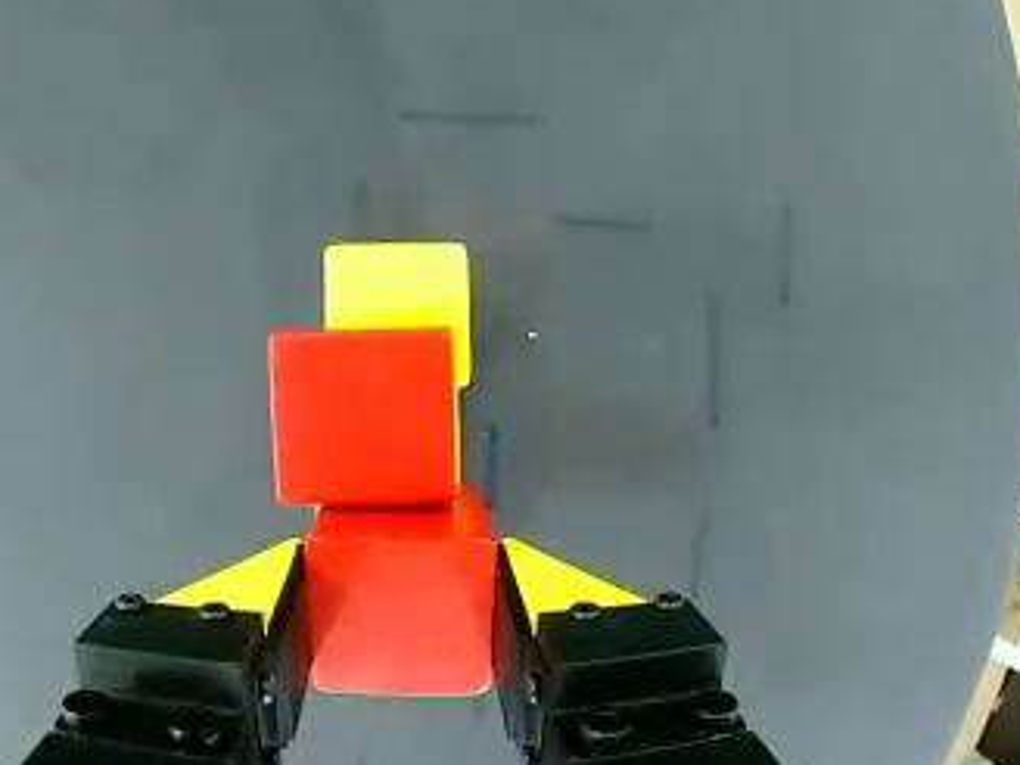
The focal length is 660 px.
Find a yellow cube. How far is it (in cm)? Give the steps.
Position in the image: (374, 284)
Edges: (324, 315), (468, 315)
Apparent span = 468 - 324 = 144 px
Physical span ≈ 3.0 cm
Depth = focal length · physical span / apparent span = 660 · 3.0 / 144 = 13.8 cm
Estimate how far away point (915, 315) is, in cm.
22.7
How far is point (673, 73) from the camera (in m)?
0.23
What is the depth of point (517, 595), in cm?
8.6
